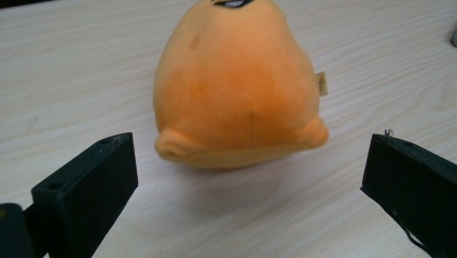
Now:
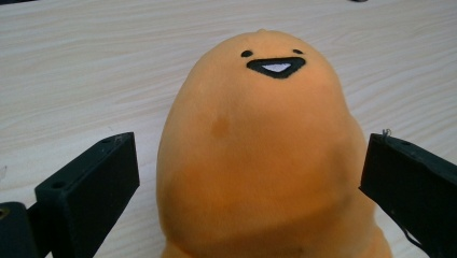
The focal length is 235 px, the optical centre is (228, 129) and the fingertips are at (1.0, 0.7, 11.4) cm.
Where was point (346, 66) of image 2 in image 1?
[315, 36]
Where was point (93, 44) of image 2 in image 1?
[102, 30]
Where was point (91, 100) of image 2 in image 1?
[101, 69]
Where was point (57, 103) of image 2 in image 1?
[75, 72]
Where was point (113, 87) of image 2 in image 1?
[119, 59]
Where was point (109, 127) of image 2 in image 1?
[117, 87]
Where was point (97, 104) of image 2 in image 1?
[107, 72]
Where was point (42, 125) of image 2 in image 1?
[63, 88]
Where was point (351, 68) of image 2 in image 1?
[320, 37]
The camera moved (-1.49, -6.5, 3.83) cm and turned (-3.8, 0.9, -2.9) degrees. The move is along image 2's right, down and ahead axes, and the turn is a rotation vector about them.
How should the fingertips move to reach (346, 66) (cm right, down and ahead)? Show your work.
In image 1: (315, 36)
Lens distortion: small
Without the rotation = (315, 36) rotated by (3.8, -0.9, 2.9) degrees = (318, 23)
Shift in y = 23 - 66 = -43 px
Pixels from centre = 23 - 129 = -106 px
Depth = (focal length * move down - pixels from centre * move ahead) / shift = (235 * (-6.5) - (-106) * 3.83) / (-43) = (-1527.5 - (-405.98)) / (-43) = -1121.52 / (-43) = 26.1 cm
Right of the camera = (x - centre x) * depth / focal length = (346 - 228) * 26.1 / 235 = 13.1 cm
Down from the camera = (y - centre y) * depth / focal length = (66 - 129) * 26.1 / 235 = -7.0 cm
Offset = (right, down, depth) - fingertips = (13.1, -7.0, 26.1) - (1.0, 0.7, 11.4) = (12.1, -7.7, 14.7) cm
Between the fingers? no
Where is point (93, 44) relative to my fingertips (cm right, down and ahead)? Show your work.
In image 1: (102, 30)
Lens distortion: small
Without the rotation = (102, 30) rotated by (3.8, -0.9, 2.9) degrees = (99, 3)
Shift in y = 3 - 44 = -41 px
Pixels from centre = 3 - 129 = -126 px
Depth = (focal length * move down - pixels from centre * move ahead) / shift = (235 * (-6.5) - (-126) * 3.83) / (-41) = (-1527.5 - (-482.58)) / (-41) = -1044.92 / (-41) = 25.5 cm
Right of the camera ≈ -14.8 cm
Down from the camera ≈ -9.3 cm
Offset = (right, down, depth) - fingertips = (-14.8, -9.3, 25.5) - (1.0, 0.7, 11.4) = (-15.8, -10.0, 14.1) cm
Between the fingers? no
